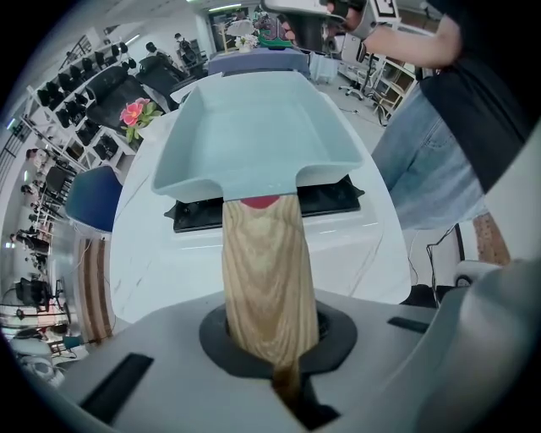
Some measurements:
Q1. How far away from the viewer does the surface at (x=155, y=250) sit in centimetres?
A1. 20.9 centimetres

